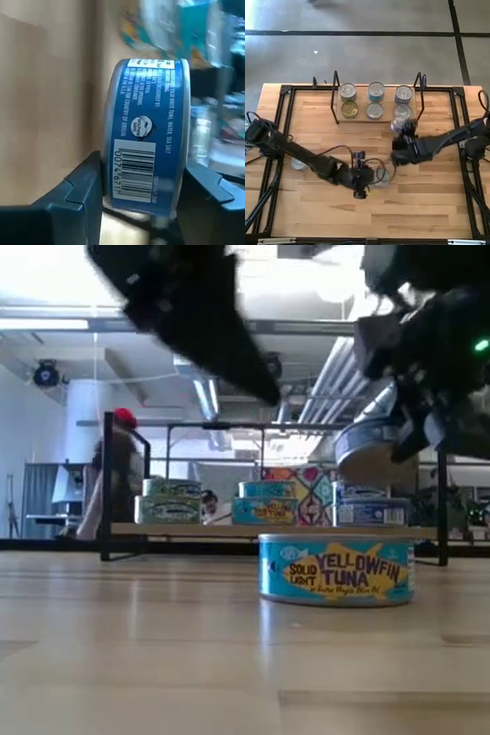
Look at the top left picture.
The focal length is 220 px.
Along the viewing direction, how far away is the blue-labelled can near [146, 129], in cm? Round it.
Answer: 8 centimetres
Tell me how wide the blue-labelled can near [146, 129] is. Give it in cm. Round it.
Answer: 3 centimetres
